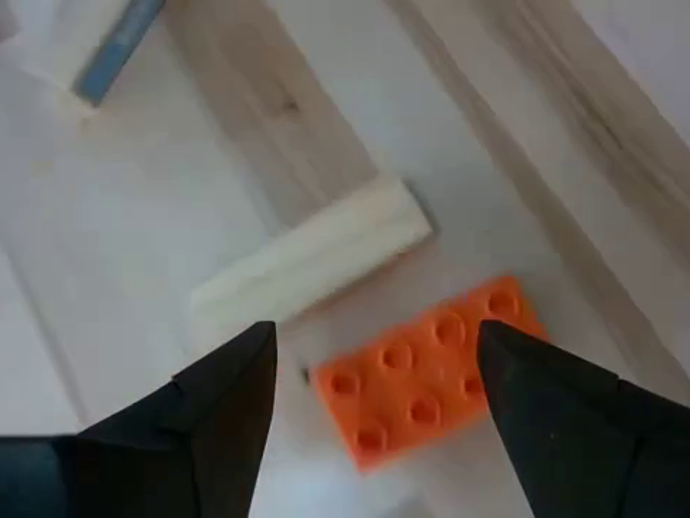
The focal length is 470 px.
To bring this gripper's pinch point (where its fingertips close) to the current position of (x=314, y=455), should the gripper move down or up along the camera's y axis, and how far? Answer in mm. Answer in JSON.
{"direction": "down", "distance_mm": 44}

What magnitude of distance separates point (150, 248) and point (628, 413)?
153mm

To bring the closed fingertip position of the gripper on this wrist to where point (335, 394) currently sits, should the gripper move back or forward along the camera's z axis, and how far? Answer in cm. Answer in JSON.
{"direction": "forward", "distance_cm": 2.2}

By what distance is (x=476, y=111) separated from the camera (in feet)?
0.536

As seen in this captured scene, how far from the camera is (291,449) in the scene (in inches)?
5.95

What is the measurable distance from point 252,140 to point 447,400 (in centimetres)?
11.1

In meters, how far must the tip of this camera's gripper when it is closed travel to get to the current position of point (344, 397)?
0.030

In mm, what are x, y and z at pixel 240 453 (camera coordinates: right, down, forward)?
(-18, 33, 79)

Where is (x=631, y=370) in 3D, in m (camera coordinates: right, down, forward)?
(0.089, 0.035, 0.145)

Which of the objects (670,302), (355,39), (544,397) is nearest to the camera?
(544,397)

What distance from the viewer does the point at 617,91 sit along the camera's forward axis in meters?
0.160

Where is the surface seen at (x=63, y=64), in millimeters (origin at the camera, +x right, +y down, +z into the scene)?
(-103, -71, 167)

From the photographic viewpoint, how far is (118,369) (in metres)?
0.161

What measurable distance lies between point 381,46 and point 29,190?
0.145 m

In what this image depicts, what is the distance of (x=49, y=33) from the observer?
16.9 centimetres

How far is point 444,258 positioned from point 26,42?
0.619 feet

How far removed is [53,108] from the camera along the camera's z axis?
0.591 ft

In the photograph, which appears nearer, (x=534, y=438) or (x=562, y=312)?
(x=534, y=438)

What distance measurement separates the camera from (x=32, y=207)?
17.4 centimetres

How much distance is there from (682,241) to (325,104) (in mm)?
127

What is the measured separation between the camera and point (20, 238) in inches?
6.79

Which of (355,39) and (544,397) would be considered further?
(355,39)

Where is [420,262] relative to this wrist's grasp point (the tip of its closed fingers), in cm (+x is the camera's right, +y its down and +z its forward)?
(1.8, -1.9, 4.7)

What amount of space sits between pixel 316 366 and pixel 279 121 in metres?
0.088

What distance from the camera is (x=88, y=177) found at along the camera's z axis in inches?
6.85

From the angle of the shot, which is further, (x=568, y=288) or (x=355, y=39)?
(x=355, y=39)

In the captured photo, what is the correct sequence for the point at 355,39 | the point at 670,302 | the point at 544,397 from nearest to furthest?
the point at 544,397
the point at 670,302
the point at 355,39
